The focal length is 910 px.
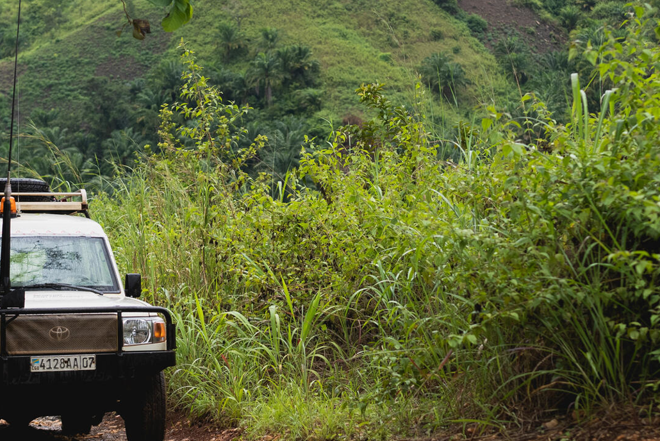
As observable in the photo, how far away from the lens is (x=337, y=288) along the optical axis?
23.9 ft

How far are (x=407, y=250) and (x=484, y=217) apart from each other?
0.96 metres

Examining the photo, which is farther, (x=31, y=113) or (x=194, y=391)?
(x=31, y=113)

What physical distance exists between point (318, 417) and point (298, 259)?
2.14 metres

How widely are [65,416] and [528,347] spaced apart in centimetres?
412

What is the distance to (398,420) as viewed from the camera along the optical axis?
5557mm

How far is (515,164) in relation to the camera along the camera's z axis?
514 centimetres

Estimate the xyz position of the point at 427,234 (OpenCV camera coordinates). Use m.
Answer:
(0.62, 0.09, 5.81)

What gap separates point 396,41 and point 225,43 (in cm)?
1539

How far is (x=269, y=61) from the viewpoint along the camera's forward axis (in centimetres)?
6310

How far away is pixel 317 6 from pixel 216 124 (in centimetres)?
6806

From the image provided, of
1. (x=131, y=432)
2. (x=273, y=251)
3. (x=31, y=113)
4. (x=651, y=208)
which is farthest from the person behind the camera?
(x=31, y=113)

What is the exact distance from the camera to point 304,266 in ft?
25.9

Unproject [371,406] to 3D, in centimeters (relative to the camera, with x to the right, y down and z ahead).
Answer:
(26, 116, 581)

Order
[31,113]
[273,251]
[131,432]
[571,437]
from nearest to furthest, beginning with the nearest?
[571,437], [131,432], [273,251], [31,113]

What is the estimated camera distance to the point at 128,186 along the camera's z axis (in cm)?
1089

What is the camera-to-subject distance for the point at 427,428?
5.37m

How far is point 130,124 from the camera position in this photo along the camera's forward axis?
60813 mm

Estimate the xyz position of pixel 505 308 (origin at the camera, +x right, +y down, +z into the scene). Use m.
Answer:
(0.90, 0.45, 4.73)

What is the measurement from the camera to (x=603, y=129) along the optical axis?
515 cm

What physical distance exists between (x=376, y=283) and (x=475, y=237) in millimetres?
2265

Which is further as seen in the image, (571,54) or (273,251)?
(273,251)
